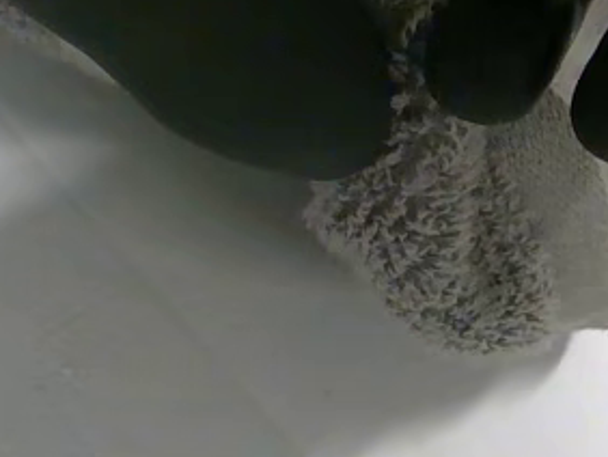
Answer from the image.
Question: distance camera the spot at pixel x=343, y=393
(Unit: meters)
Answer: 0.187 meters

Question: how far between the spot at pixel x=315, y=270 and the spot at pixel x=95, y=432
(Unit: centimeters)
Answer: 6.5 centimeters

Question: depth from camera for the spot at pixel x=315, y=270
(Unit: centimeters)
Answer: 20.1 centimeters

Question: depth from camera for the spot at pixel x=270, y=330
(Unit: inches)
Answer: 7.3 inches

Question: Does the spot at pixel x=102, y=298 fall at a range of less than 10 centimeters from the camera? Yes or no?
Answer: no

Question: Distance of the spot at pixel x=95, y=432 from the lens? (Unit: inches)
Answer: 6.2 inches

